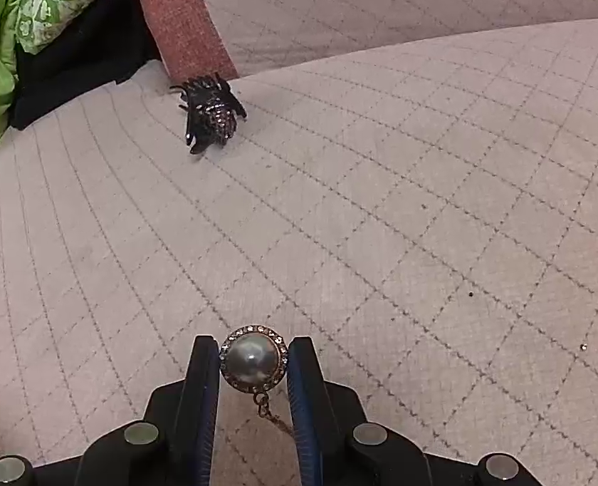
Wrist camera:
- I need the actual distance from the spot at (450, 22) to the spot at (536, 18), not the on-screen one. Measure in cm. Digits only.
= 9.8
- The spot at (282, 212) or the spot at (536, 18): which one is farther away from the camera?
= spot at (536, 18)
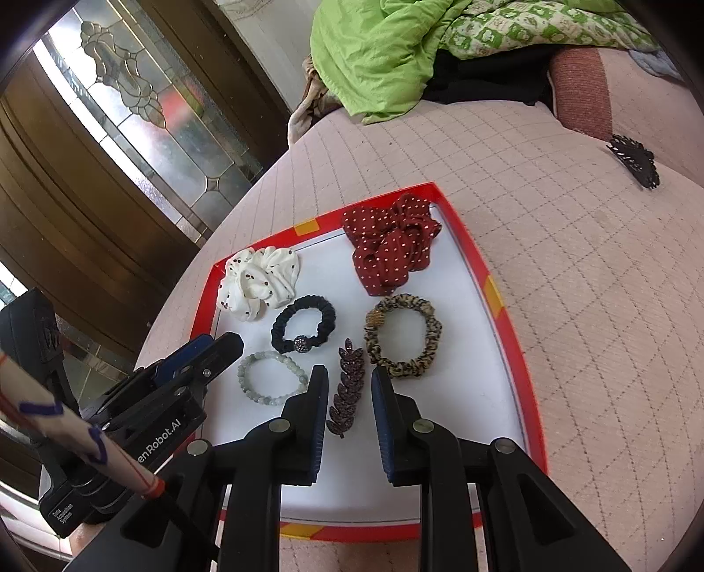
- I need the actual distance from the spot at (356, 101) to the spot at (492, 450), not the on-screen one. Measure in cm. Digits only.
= 52.6
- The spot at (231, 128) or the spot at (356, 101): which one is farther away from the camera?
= spot at (231, 128)
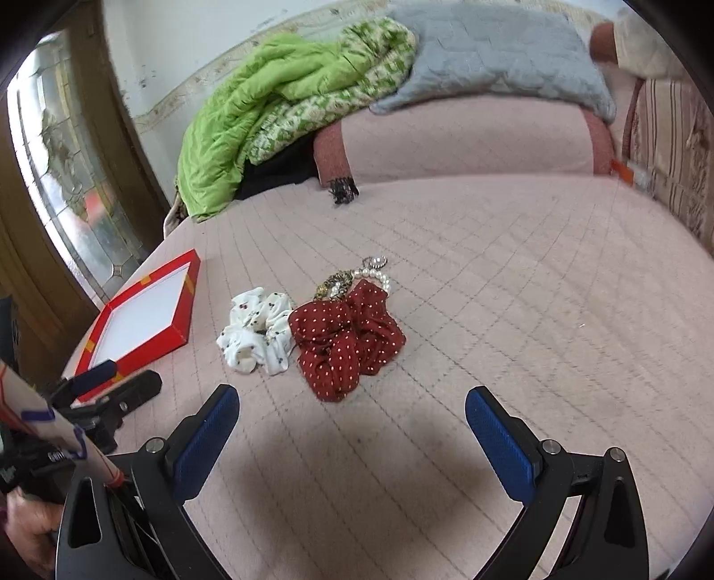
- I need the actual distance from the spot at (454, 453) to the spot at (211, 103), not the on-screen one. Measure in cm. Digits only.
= 104.8
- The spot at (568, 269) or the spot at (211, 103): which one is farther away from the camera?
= spot at (211, 103)
